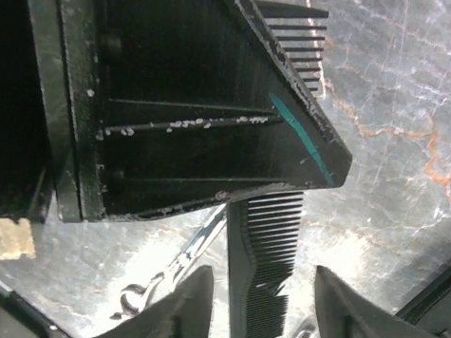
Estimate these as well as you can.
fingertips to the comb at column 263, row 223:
1.1 in
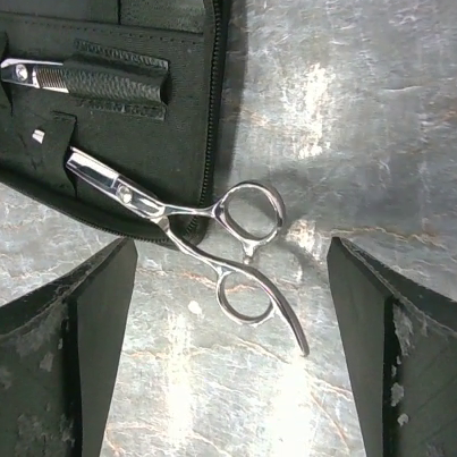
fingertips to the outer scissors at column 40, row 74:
5.2 in
